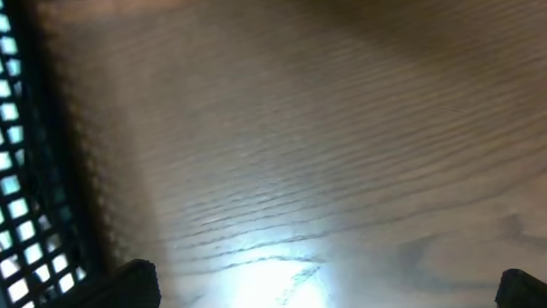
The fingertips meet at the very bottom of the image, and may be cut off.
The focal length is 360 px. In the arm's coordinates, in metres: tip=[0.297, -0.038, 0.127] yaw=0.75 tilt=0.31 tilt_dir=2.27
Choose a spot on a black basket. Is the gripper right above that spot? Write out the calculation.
Black basket: at (36, 256)
Spot straight below the gripper: (322, 189)
Error right in the picture ≈ -0.146 m
Error up in the picture ≈ -0.025 m
Picture right, in the arm's axes = (cos(yaw), sin(yaw)) = (cos(0.75), sin(0.75)) = (0.732, 0.682)
Picture up, in the arm's axes = (-sin(yaw), cos(yaw)) = (-0.682, 0.732)
Move = error right × picture right + error up × picture up = -0.146 × (0.732, 0.682) + (-0.025) × (-0.682, 0.732) = (-0.090, -0.118) m
Target = tip + move = (0.297, -0.038) + (-0.090, -0.118) = (0.207, -0.156) m
Distance to move = √((-0.090)² + (-0.118)²) = 0.148 m
Lined up (within 0.02 m)? 0.148 ≥ 0.02, so no
